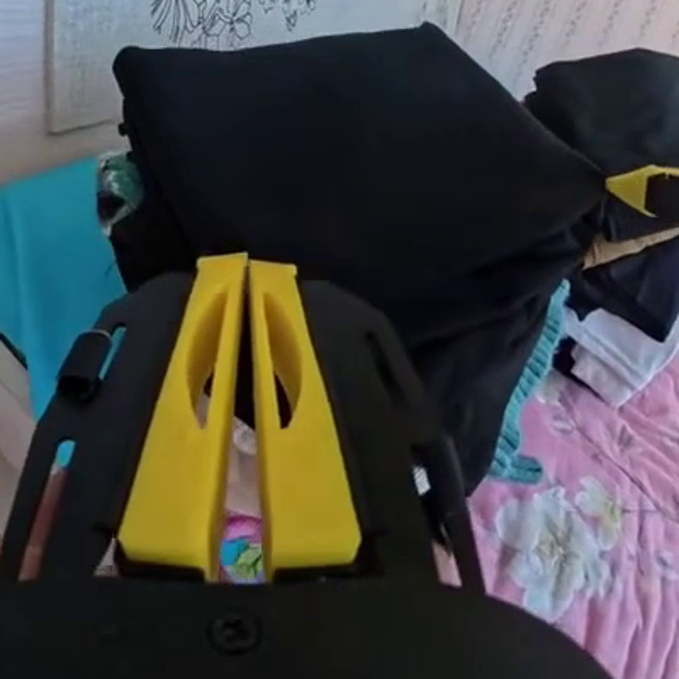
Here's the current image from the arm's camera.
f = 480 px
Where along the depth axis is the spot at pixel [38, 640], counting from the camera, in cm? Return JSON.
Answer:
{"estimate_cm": 4.4}
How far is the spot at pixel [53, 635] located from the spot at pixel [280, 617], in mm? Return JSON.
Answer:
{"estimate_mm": 28}
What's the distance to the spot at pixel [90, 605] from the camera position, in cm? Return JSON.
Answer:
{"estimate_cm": 5.0}
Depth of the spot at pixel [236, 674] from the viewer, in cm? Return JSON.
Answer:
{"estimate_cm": 4.8}
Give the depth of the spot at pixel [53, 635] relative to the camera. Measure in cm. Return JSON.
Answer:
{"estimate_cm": 4.6}
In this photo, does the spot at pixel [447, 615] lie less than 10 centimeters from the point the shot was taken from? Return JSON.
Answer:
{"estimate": true}
